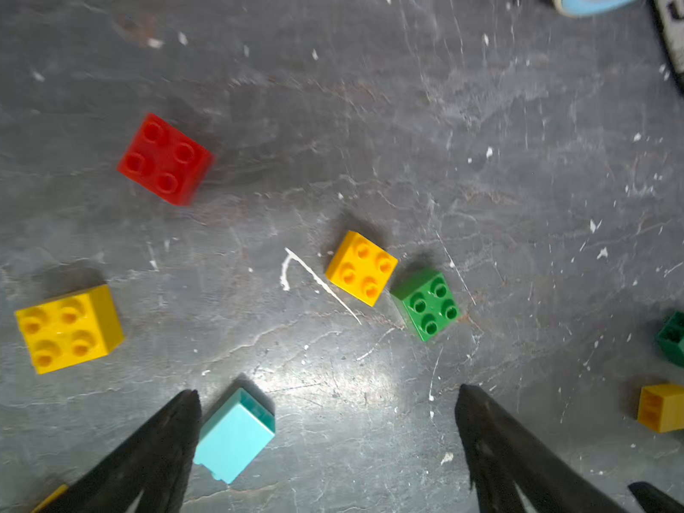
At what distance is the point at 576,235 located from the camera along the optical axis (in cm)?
23.3

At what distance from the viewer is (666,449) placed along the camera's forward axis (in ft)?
0.968

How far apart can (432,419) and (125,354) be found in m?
0.211

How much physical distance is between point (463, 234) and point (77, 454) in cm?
27.3

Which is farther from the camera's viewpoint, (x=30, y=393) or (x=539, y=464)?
(x=30, y=393)

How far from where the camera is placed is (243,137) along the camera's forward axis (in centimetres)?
16.3

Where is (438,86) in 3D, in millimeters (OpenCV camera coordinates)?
(63, -105, 188)

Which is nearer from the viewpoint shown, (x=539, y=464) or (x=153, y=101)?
(x=539, y=464)

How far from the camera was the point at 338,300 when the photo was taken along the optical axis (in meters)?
0.192

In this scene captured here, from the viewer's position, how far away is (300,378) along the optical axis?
0.192 meters

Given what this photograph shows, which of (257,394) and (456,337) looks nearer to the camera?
(257,394)

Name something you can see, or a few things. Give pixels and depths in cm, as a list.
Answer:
- green brick (426, 304): 18.2 cm
- red brick (164, 157): 13.6 cm
- light blue brick (233, 433): 17.0 cm
- yellow brick (69, 328): 13.7 cm
- dark stone table (542, 200): 22.1 cm

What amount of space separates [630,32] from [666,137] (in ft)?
0.280

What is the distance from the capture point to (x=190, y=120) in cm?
15.5

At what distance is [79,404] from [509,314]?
289 millimetres

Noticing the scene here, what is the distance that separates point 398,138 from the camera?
0.611ft

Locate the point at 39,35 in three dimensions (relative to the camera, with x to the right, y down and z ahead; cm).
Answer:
(-15.1, -10.3, 13.2)

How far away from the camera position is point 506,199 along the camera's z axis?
0.213 m
